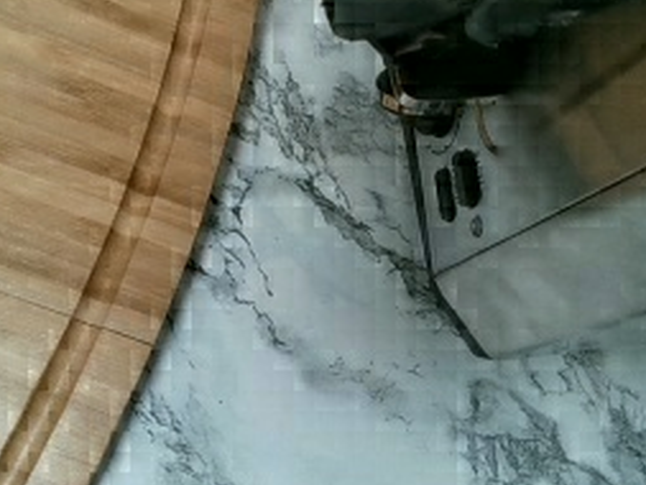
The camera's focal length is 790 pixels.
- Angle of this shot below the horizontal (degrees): 71
